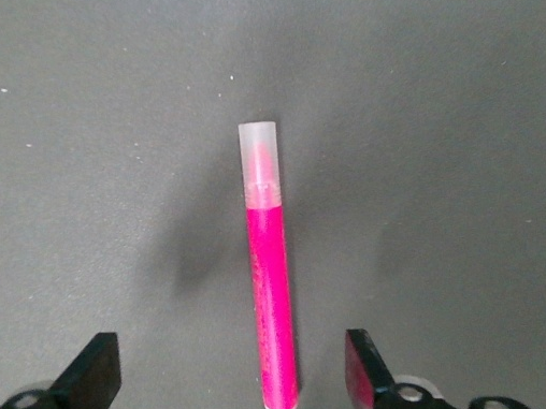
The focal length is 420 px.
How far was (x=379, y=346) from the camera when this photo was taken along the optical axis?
201mm

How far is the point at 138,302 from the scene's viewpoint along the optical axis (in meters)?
0.191

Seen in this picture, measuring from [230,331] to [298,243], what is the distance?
53 mm

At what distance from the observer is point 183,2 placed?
0.174 meters

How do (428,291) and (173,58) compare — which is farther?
(428,291)

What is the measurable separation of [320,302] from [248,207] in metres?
0.058

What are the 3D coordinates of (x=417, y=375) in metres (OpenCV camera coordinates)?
(0.070, 0.083, 0.204)

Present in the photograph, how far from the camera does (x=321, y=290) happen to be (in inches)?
7.67

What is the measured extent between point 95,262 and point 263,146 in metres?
0.093

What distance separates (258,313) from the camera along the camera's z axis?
0.187 metres

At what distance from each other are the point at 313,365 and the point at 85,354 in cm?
10.9

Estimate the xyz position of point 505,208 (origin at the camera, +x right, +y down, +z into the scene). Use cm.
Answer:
(10.7, 0.2, 19.4)

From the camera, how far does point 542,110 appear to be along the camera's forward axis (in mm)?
189

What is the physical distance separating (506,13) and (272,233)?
0.140 metres

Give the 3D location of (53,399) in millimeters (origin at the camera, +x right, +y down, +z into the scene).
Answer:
(-59, 52, 109)

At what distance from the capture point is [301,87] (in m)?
0.182

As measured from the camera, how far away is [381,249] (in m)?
0.194

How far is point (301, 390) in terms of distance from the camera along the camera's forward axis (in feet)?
0.660

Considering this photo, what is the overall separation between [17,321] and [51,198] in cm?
6.1
